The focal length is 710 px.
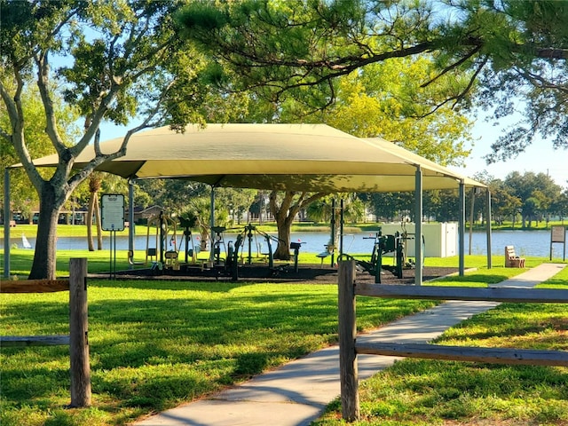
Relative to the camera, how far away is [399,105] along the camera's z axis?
10.4 metres

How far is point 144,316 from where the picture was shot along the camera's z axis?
30.2 ft

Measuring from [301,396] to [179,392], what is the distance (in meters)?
0.90

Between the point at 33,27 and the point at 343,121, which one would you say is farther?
the point at 343,121

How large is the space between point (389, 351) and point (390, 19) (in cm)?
476

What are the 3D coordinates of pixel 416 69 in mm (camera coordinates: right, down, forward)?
(4391, -4744, 23391)

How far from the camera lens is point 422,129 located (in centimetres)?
2433

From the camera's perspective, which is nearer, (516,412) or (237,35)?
(516,412)

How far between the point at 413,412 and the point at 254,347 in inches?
99.6

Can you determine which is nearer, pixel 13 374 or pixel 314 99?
pixel 13 374

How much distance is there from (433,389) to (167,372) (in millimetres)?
2167

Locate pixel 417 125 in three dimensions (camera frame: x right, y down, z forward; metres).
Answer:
(4.57, -2.99, 24.16)

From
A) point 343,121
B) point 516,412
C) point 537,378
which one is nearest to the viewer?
point 516,412

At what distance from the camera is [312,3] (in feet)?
25.5

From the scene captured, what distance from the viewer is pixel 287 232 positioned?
2328cm

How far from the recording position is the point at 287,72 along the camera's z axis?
344 inches

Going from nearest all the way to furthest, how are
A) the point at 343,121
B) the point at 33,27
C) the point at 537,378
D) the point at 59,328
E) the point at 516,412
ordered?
the point at 516,412 → the point at 537,378 → the point at 59,328 → the point at 33,27 → the point at 343,121

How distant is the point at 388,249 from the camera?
1445 cm

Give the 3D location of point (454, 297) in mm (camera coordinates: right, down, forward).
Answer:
(1087, 539, 4496)

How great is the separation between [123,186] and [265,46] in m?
35.1

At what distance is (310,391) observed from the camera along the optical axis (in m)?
5.30

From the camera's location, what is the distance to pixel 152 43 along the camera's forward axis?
47.5ft

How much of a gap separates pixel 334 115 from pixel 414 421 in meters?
18.7
